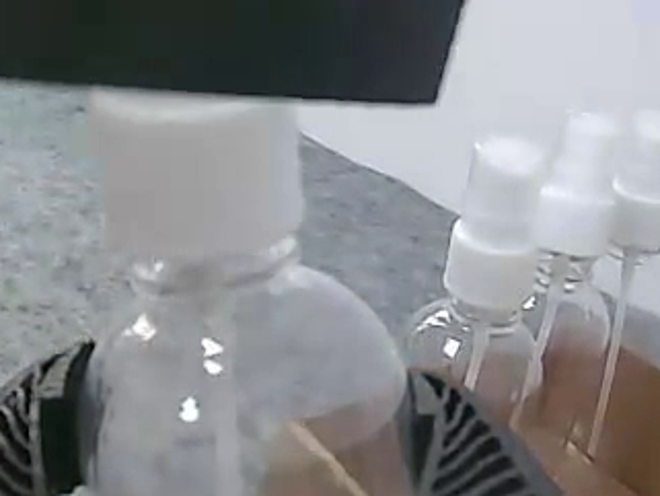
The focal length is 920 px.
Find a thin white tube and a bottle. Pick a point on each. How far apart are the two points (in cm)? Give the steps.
Thin white tube: at (628, 256), depth ≈ 31.6 cm
Bottle: at (243, 394), depth ≈ 10.3 cm
Difference across the image ≈ 12.1 cm
Depth difference = 31.6 − 10.3 = 21.3 cm
Total distance = √(difference across the image² + depth difference²) = √(12.1² + 21.3²) = 24.5 cm
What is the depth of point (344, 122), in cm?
59.4
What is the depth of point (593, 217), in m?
0.279
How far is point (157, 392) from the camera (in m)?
0.106
